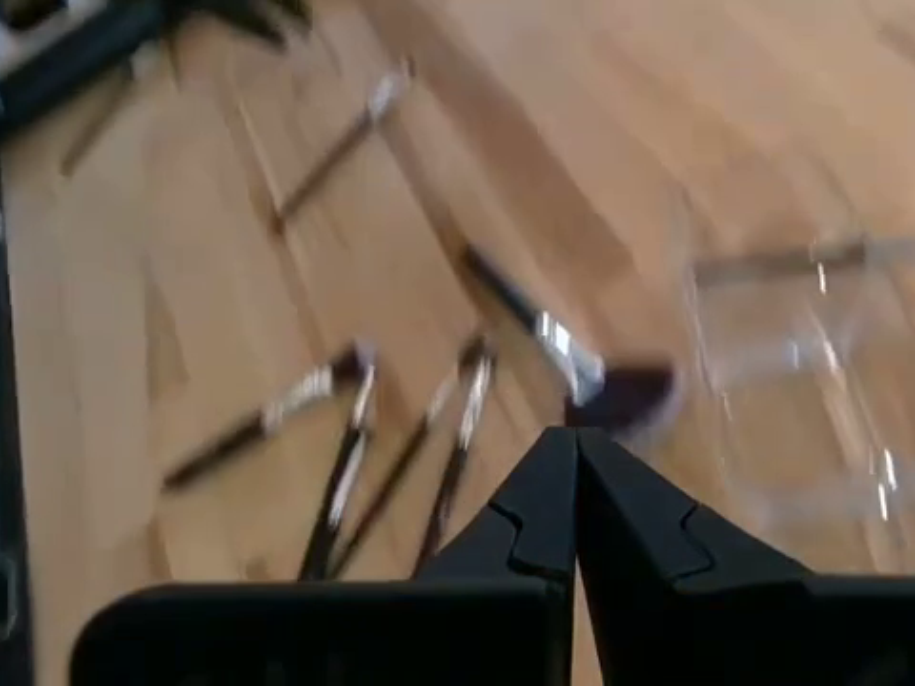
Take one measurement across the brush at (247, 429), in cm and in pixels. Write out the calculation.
Physical size: about 15.0 cm
Edge pixels: (163, 483), (372, 352)
Size in pixels = sqrt((372 - 163)^2 + (483 - 352)^2) = 247 px
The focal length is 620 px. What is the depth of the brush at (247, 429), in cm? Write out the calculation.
Depth = focal length * physical size / size in pixels = 620 * 15.0 / 247 = 37.7 cm
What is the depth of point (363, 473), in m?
0.327
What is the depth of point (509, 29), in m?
0.417
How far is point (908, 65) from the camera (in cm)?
32.0
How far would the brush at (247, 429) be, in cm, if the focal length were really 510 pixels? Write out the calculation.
Depth = focal length * physical size / size in pixels = 510 * 15.0 / 247 = 31.0 cm
